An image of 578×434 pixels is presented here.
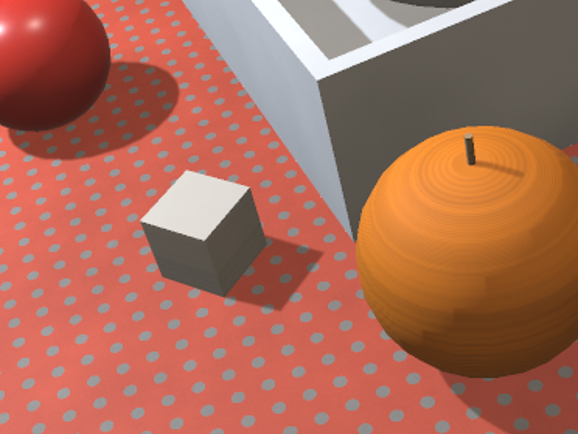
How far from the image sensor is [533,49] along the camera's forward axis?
39.3 centimetres

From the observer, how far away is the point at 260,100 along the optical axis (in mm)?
477

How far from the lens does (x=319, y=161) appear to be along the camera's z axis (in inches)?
16.29

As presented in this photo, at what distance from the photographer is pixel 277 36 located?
0.394 metres

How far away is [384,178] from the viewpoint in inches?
13.45

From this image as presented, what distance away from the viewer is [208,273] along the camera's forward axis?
40.1 centimetres

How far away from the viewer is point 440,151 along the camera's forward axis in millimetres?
332
